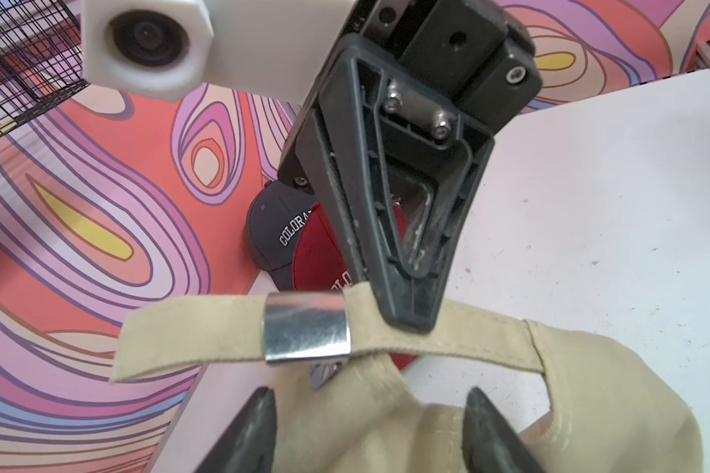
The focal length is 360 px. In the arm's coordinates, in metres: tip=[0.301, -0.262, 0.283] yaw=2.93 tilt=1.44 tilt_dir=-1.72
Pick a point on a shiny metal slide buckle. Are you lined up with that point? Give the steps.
Shiny metal slide buckle: at (307, 334)
Going straight down, the gripper lands at: (365, 407)
Gap right in the picture: about -0.005 m
Gap up in the picture: about 0.007 m
Picture right, in the arm's axes = (cos(yaw), sin(yaw)) = (cos(2.93), sin(2.93)) = (-0.978, 0.210)
Picture up, in the arm's axes = (-sin(yaw), cos(yaw)) = (-0.210, -0.978)
Move = gap right * picture right + gap up * picture up = -0.005 * (-0.978, 0.210) + 0.007 * (-0.210, -0.978) = (0.003, -0.008) m
Target = tip + move = (0.301, -0.262) + (0.003, -0.008) = (0.304, -0.270) m
Distance to move = sqrt(0.003^2 + (-0.008)^2) = 0.009 m
Lined up (within 0.02 m)? 0.009 < 0.02, so yes
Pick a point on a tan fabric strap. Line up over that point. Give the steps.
Tan fabric strap: at (191, 334)
Going straight down, the gripper lands at: (365, 407)
Gap right in the picture: about -0.029 m
Gap up in the picture: about 0.006 m
Picture right, in the arm's axes = (cos(yaw), sin(yaw)) = (cos(2.93), sin(2.93)) = (-0.978, 0.210)
Picture up, in the arm's axes = (-sin(yaw), cos(yaw)) = (-0.210, -0.978)
Move = gap right * picture right + gap up * picture up = -0.029 * (-0.978, 0.210) + 0.006 * (-0.210, -0.978) = (0.027, -0.012) m
Target = tip + move = (0.301, -0.262) + (0.027, -0.012) = (0.328, -0.274) m
Distance to move = sqrt(0.027^2 + (-0.012)^2) = 0.030 m
Lined up already (within 0.02 m)? 0.030 >= 0.02, so no
